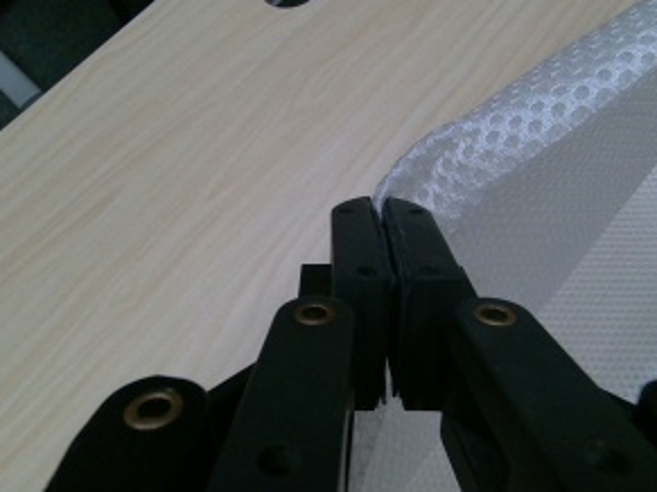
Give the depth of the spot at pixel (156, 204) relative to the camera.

30.9 centimeters

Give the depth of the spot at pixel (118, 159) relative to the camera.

32.8 centimeters

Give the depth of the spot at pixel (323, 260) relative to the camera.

27.8 centimeters

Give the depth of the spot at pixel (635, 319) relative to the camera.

24.1 centimeters

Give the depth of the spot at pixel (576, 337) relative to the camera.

24.2 centimeters

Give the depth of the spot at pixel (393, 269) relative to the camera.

8.8 centimeters

